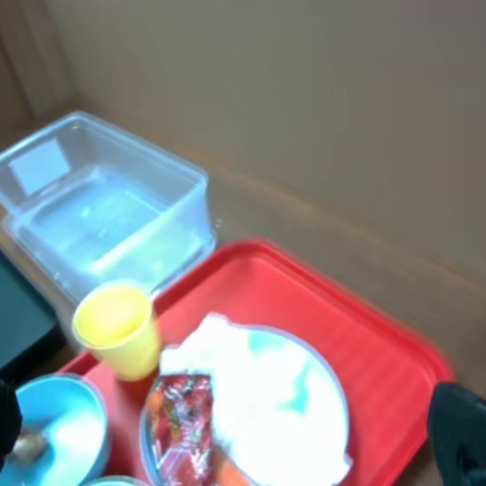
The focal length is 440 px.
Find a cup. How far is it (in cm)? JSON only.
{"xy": [131, 317], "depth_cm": 45.3}
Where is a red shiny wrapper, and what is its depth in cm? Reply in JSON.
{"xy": [181, 397], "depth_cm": 37.7}
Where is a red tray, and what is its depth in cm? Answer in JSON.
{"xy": [254, 285], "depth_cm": 52.3}
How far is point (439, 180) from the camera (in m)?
0.445
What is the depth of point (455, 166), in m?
0.423
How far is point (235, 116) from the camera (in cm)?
62.6
